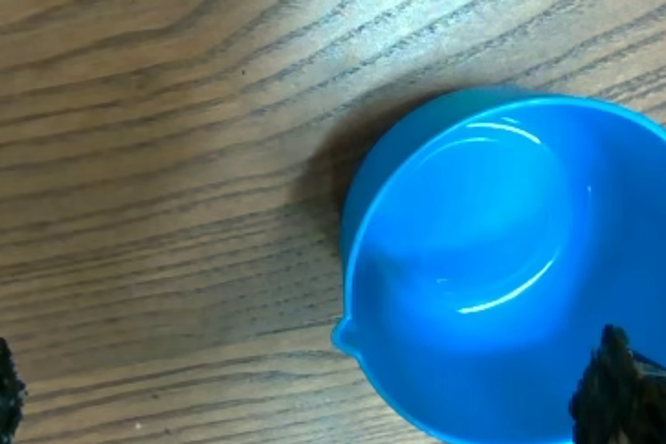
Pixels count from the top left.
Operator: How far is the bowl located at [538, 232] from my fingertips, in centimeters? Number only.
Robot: 11.1
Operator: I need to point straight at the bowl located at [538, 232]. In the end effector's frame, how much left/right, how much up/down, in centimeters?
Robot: 7.0 right; 2.7 down
